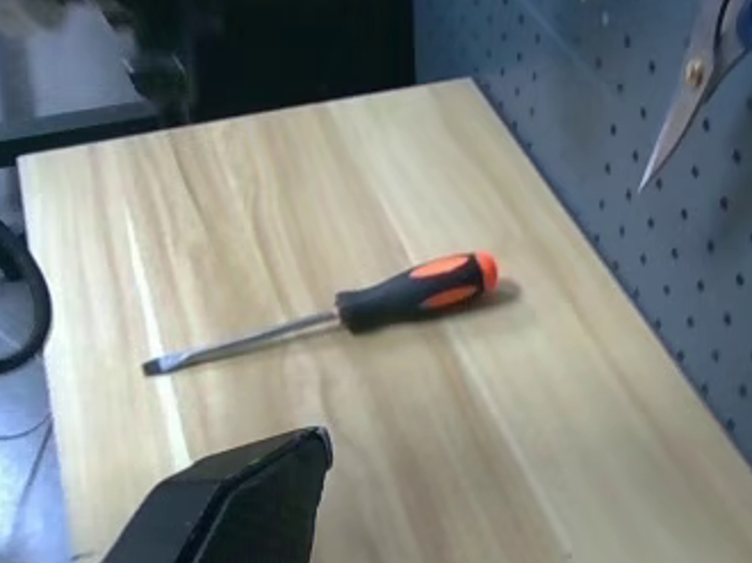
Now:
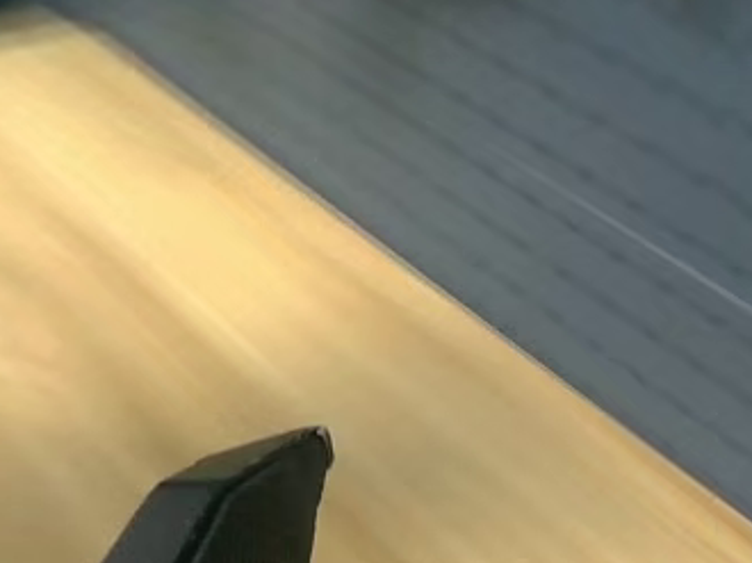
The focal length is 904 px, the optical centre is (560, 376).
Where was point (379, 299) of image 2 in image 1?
[704, 458]
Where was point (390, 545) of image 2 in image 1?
out of view
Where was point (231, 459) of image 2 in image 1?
on the gripper
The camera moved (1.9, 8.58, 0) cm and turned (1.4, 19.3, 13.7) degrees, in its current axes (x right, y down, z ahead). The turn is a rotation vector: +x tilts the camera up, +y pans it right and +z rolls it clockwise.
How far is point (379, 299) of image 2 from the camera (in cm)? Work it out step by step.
Same point in image 1: (704, 458)
Lens distortion: small
With the camera's turn undone = (704, 458) rotated by (-1.4, -19.3, -13.7) degrees = (418, 480)
Parallax in y = 480 - 299 = 181 px
Pixels from centre = 480 - 376 = 104 px
Depth = (focal length * move down - pixels from centre * move ahead) / parallax = (904 * 8.58 - 104 * 0) / 181 = (7756.32 - 0) / 181 = 7756.32 / 181 = 42.9 cm
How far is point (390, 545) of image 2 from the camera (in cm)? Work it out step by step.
Same point in image 1: out of view, so can't triangulate
Depth ≈ 33.6 cm
